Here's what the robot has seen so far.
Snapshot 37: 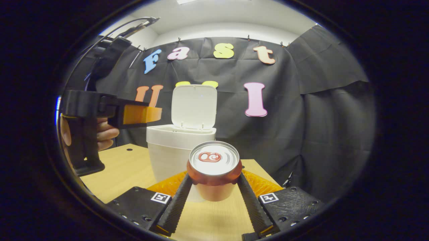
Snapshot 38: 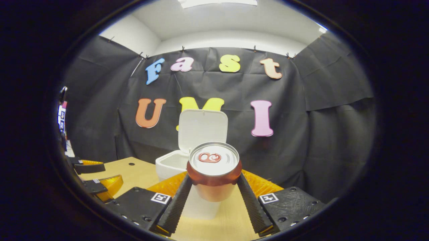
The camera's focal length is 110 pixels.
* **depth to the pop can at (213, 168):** 10 cm
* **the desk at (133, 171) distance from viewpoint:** 52 cm
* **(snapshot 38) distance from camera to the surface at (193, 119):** 40 cm
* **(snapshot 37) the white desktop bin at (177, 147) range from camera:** 25 cm
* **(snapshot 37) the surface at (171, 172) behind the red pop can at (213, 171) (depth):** 16 cm
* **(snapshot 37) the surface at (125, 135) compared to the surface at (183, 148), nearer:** the surface at (183, 148)
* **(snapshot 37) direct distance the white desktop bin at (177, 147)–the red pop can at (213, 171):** 17 cm
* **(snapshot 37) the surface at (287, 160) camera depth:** 71 cm
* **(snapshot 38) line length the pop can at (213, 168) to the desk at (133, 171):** 78 cm
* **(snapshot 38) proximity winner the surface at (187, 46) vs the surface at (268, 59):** the surface at (268, 59)
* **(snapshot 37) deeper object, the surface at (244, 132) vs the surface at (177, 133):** the surface at (244, 132)
